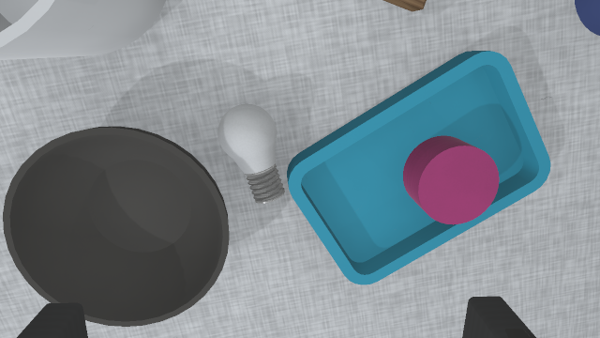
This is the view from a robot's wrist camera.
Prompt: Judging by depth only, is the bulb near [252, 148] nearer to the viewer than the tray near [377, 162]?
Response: yes

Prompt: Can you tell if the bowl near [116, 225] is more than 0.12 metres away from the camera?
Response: yes

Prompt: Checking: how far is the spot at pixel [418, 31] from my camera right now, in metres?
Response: 0.206 metres

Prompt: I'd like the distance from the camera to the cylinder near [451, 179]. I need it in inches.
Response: 8.0 inches

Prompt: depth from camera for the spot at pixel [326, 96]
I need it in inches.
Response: 8.3 inches

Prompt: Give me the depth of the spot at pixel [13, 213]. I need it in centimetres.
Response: 18.1 centimetres

